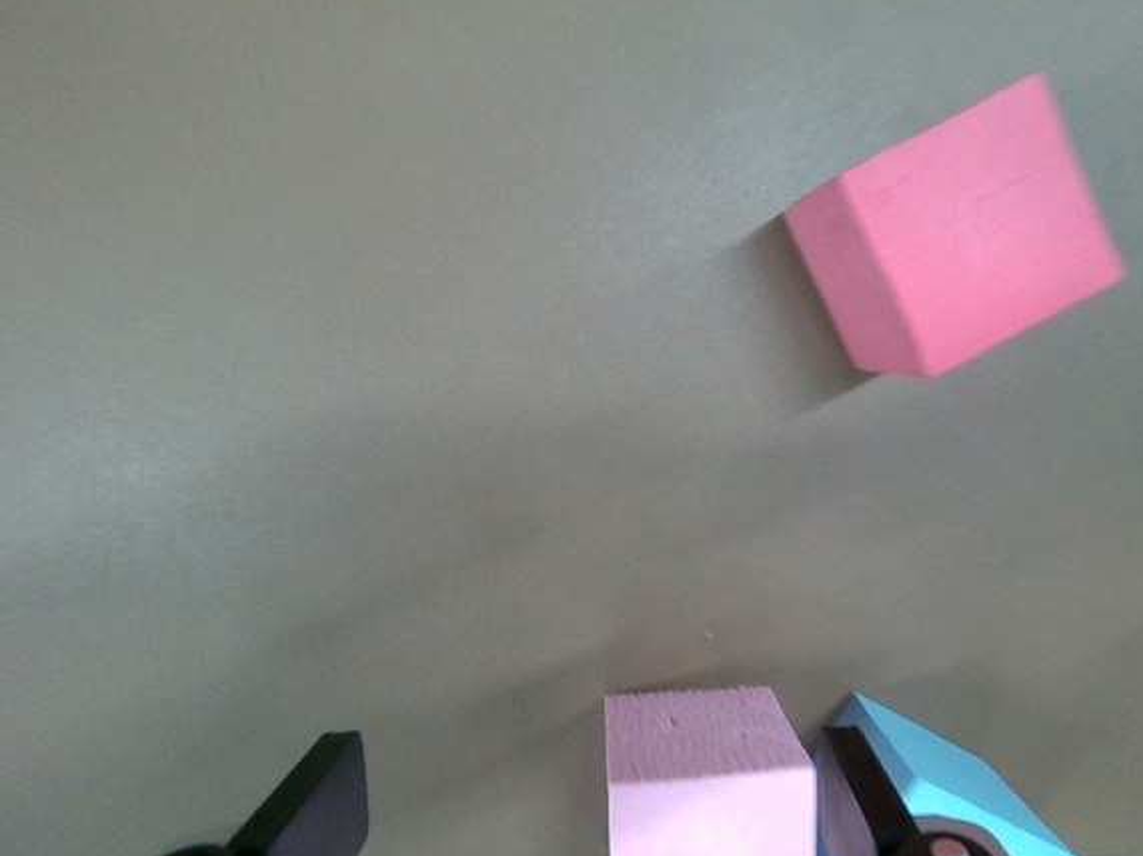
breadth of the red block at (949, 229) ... 8.1 centimetres
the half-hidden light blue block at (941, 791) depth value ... 23.2 centimetres
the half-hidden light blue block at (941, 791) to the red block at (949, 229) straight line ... 16.4 centimetres
